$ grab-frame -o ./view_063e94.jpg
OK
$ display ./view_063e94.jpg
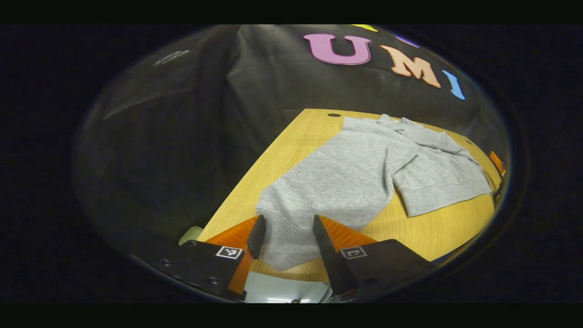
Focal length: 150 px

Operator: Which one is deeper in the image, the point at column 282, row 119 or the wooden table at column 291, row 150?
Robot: The point at column 282, row 119.
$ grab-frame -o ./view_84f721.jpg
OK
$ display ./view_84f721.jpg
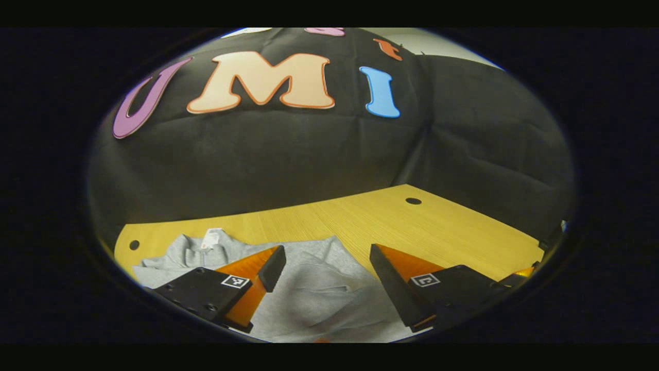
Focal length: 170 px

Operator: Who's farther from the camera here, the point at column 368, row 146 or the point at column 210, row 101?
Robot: The point at column 368, row 146.
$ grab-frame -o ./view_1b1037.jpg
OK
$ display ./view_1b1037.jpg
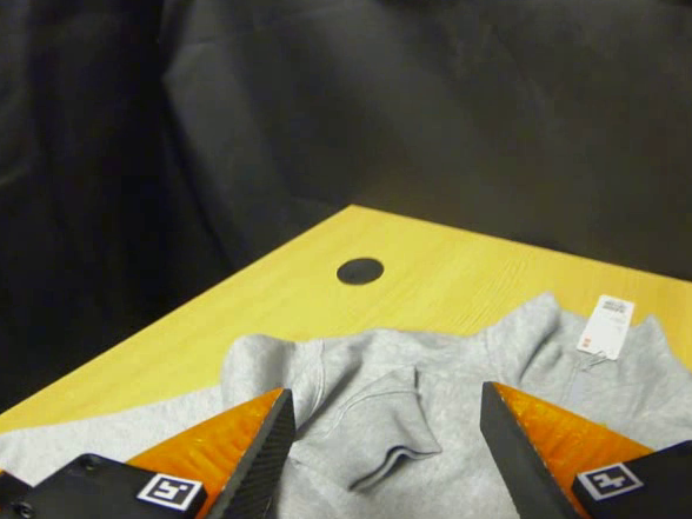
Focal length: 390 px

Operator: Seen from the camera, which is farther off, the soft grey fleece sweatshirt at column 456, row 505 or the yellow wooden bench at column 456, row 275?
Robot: The yellow wooden bench.
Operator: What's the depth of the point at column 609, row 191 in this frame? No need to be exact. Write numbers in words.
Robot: Thirteen inches.
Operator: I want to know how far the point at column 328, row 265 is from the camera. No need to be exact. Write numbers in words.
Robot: Twenty inches.
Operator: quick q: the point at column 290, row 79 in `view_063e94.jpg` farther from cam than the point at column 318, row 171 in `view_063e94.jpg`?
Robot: Yes.
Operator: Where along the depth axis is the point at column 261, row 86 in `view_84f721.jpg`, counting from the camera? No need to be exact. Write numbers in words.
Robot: Eleven inches.
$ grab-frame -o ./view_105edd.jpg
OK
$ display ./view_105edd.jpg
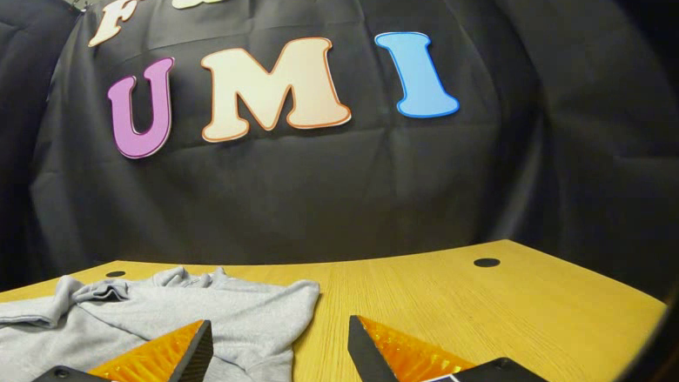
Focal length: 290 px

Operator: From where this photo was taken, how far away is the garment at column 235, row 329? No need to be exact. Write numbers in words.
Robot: Twelve inches.
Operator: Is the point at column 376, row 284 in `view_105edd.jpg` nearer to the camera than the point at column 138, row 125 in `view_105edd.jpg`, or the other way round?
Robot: The point at column 376, row 284 in `view_105edd.jpg`.
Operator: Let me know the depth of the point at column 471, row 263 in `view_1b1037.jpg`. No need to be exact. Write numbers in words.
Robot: Seventeen inches.
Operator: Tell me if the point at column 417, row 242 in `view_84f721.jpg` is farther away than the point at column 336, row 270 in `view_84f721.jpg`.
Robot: Yes.
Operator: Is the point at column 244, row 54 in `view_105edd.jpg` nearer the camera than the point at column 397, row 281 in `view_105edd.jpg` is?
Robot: No.
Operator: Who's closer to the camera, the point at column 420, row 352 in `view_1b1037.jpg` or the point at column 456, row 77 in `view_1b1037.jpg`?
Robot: The point at column 420, row 352 in `view_1b1037.jpg`.
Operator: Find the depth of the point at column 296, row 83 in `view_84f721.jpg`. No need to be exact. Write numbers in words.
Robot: Thirteen inches.
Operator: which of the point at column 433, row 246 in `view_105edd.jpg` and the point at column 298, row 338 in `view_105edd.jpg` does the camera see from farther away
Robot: The point at column 433, row 246 in `view_105edd.jpg`.
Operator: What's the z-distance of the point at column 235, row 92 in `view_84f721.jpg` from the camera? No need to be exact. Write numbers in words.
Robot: Ten inches.
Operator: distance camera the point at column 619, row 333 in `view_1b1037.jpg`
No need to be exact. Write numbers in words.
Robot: Eleven inches.
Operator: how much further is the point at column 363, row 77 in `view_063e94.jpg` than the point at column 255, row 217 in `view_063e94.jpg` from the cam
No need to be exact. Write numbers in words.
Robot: Fourteen inches.
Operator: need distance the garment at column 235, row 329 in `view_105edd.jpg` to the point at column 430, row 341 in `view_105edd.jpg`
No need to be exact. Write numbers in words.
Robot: Ten inches.
